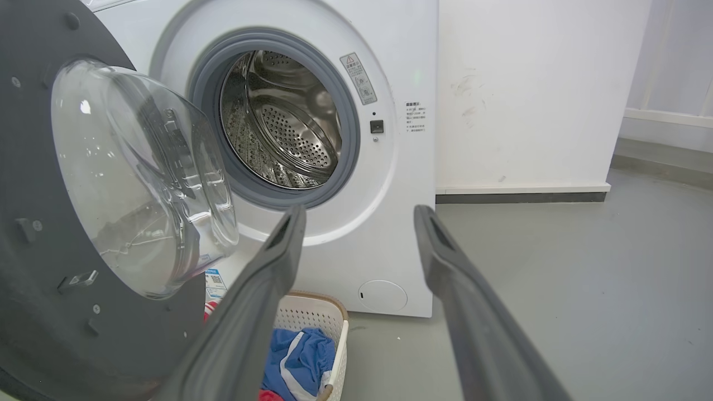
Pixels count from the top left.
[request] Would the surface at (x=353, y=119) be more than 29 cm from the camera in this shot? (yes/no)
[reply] yes
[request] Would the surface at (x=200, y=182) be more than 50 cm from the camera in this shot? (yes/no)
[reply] no
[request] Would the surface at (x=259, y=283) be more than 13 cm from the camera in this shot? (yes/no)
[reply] no
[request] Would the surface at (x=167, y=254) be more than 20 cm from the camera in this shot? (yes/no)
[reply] yes
